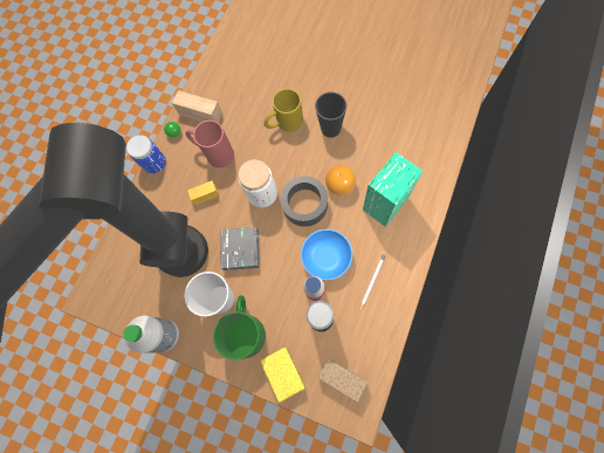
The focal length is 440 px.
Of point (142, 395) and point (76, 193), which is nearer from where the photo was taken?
point (76, 193)

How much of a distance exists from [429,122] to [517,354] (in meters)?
0.637

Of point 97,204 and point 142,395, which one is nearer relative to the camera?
point 97,204

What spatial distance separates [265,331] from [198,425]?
85.8cm

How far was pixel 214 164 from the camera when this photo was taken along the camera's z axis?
105.3 centimetres

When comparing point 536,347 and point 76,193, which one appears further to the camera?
point 536,347

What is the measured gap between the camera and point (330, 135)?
1057 millimetres

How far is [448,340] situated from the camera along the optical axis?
1.002 meters

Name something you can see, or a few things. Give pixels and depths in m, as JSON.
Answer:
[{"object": "jar", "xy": [258, 183], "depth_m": 0.913}, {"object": "cup", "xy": [330, 109], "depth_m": 1.042}, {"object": "block", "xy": [197, 107], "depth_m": 1.055}]

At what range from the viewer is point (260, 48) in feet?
3.793

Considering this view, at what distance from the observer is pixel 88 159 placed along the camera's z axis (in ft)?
1.725

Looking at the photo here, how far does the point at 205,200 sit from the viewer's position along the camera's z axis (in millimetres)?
1048

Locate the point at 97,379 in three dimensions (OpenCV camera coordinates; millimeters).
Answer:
(-753, 564, 1671)

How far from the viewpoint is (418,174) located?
85.5cm

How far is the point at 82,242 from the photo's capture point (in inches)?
71.53

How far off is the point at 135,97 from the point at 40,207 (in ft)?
5.300

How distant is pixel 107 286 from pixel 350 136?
2.192ft

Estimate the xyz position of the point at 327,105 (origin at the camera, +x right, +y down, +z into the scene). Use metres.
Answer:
(0.061, -0.288, 1.027)
